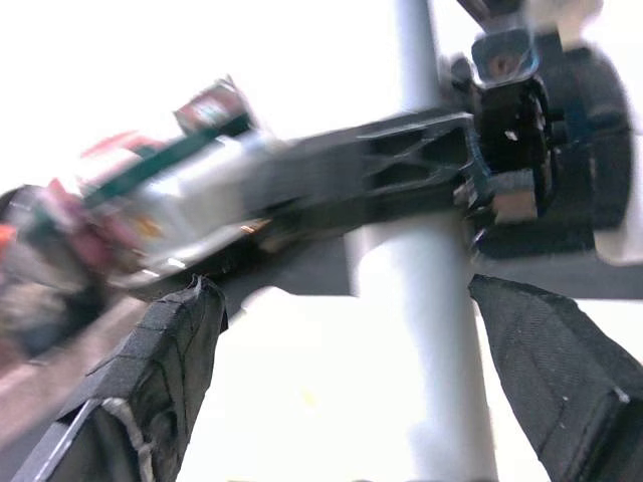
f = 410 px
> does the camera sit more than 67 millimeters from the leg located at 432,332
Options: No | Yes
Yes
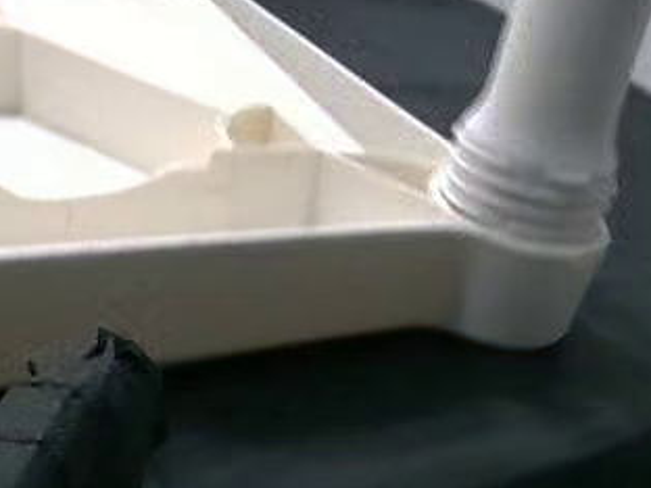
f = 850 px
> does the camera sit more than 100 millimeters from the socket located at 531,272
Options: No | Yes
Yes
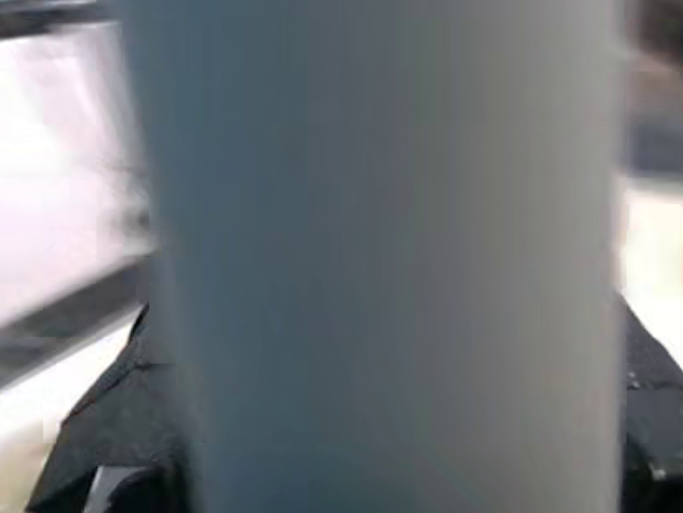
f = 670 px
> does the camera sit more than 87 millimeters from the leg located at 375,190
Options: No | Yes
No
